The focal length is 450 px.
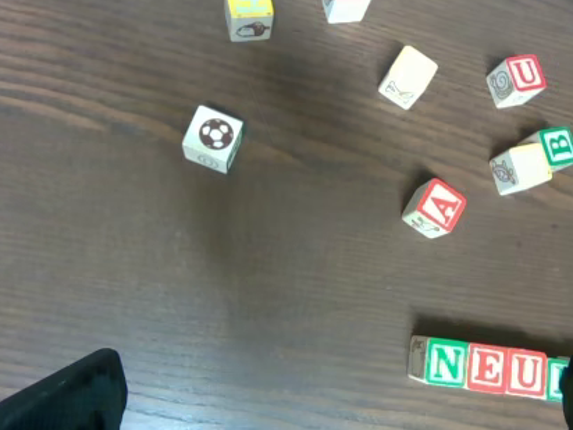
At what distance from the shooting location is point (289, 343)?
0.30m

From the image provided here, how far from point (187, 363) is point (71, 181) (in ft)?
0.46

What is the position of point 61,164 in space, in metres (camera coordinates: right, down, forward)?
(-0.145, -0.033, 0.312)

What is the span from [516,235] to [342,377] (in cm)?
17.7

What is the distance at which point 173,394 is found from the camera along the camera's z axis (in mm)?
290

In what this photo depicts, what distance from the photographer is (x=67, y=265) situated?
300 millimetres

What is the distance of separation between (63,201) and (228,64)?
147 mm

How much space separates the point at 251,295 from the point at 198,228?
0.06 metres

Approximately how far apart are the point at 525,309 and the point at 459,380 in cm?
9.2

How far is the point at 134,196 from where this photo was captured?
31.3 cm

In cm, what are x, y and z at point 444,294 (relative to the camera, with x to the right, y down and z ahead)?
(11.8, 5.9, 32.5)

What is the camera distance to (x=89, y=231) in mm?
305

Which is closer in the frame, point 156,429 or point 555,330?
point 156,429

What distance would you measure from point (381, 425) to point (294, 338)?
8.4cm

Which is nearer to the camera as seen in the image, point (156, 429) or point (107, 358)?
point (107, 358)

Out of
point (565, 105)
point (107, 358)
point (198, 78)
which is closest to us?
point (107, 358)

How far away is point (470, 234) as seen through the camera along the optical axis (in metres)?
0.34

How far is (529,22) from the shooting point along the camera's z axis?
38.8cm

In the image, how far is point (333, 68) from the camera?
351 mm

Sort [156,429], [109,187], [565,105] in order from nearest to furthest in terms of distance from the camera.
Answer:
[156,429] < [109,187] < [565,105]

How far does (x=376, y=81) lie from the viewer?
354mm

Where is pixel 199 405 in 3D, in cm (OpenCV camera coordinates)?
(-5.4, 12.0, 29.1)

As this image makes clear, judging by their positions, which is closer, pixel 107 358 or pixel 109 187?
pixel 107 358
